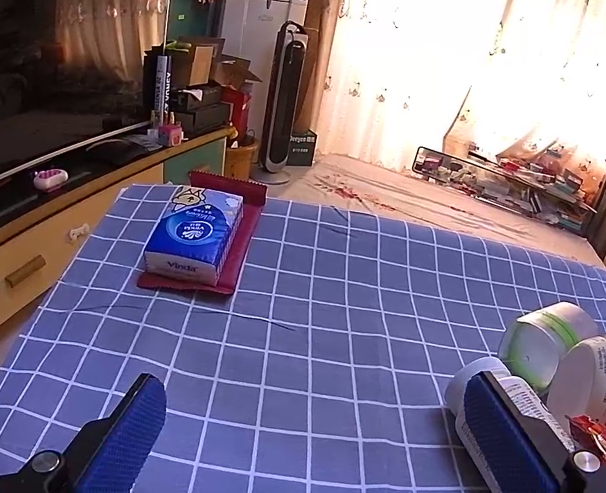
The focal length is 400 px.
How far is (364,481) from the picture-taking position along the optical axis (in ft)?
0.525

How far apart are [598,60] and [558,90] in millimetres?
404

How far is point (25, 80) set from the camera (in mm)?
1054

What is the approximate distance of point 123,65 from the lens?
148.0 cm

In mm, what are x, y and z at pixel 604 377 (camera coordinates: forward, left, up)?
(140, -143, -59)

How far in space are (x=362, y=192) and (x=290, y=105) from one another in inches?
28.76

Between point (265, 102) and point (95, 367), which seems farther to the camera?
point (265, 102)

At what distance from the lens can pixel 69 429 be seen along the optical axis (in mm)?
153

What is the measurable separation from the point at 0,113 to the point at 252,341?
1.364 m

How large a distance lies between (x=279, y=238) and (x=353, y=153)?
2.541m

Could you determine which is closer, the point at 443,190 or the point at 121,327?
the point at 121,327

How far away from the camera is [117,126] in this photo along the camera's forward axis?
157.0 cm

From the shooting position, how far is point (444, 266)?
322 mm

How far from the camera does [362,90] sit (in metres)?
2.564

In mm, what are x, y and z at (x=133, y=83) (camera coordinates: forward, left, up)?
(1582, 770, 754)

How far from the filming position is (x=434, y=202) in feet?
6.715

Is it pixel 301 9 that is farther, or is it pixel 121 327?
pixel 301 9

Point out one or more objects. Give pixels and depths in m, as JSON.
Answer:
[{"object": "checked tablecloth", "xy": [313, 301], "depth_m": 0.271}]
